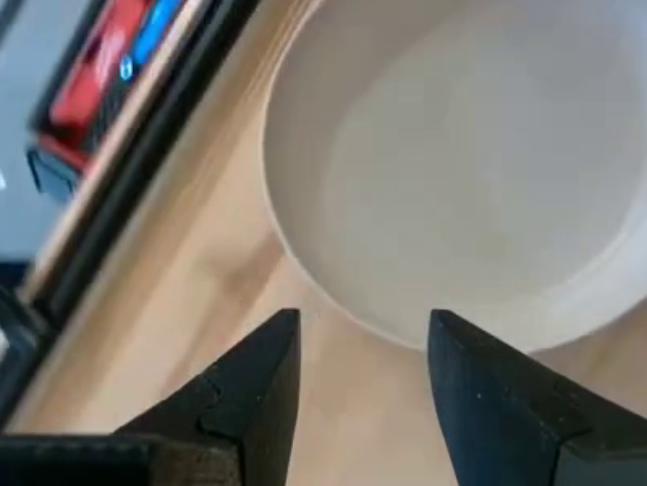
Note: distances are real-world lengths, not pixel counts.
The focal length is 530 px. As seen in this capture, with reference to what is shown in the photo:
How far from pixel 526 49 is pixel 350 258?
0.443ft

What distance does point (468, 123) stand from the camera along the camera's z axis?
0.261 meters

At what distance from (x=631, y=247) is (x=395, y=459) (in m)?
0.147

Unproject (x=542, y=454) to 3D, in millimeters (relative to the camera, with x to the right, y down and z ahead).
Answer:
(26, 25, 62)

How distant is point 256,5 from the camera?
11.90 inches

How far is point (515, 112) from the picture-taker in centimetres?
25.5

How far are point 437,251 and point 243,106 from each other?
0.138m

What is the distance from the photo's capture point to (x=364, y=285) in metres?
0.262

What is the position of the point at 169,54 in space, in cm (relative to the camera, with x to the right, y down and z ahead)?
(-8.9, -10.8, 30.1)

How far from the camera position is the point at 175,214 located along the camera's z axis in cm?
30.7

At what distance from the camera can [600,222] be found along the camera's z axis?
0.234 meters

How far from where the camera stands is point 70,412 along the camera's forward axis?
0.317 meters

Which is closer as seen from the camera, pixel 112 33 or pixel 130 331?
pixel 130 331

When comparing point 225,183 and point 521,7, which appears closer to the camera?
point 521,7

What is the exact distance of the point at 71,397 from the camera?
31.8 cm

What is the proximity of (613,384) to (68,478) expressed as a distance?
0.826 ft

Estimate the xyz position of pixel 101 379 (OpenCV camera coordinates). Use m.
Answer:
(-0.133, 0.082, 0.313)

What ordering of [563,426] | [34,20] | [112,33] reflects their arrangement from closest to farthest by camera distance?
[563,426], [112,33], [34,20]

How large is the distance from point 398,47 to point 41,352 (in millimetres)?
271

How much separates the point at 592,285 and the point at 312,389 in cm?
14.3

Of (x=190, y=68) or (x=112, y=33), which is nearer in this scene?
(x=190, y=68)

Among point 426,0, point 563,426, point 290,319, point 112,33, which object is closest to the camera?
point 563,426

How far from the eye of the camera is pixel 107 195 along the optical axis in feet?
1.010
